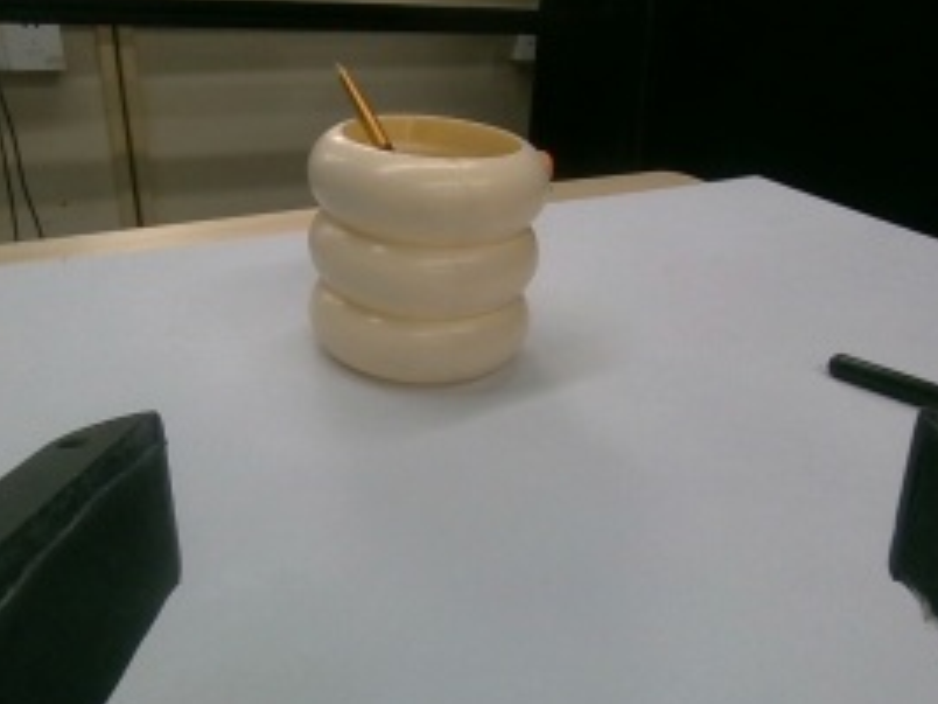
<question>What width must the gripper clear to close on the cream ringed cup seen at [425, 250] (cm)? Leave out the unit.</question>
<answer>9.7</answer>
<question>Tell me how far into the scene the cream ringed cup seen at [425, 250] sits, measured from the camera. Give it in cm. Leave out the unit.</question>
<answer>30.2</answer>
